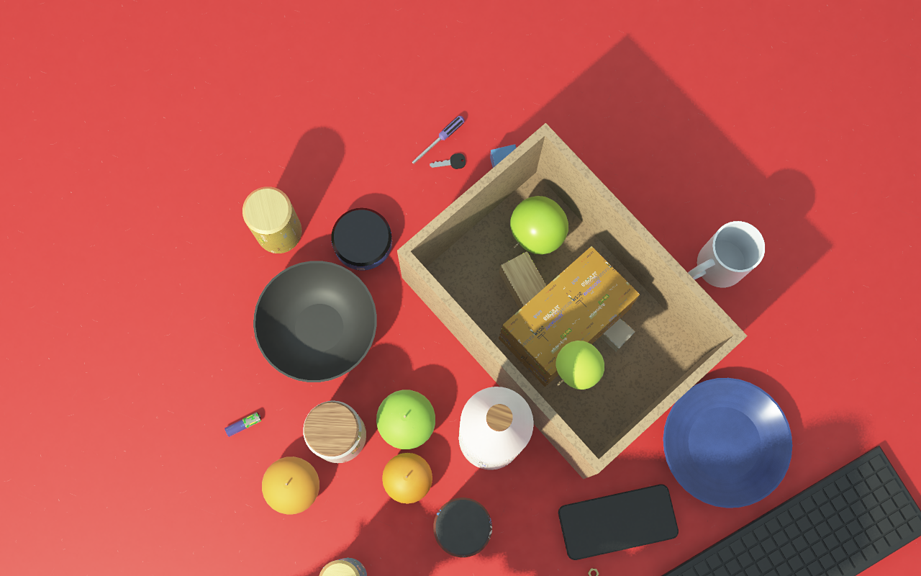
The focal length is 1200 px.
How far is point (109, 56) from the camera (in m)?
1.774
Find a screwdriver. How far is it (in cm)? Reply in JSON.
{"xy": [443, 135], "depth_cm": 174.2}
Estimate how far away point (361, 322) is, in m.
1.680
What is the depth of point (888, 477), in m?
1.646
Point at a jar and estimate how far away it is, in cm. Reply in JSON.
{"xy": [334, 432], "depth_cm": 155.2}
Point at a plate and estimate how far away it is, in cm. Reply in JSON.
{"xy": [727, 443], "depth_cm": 166.6}
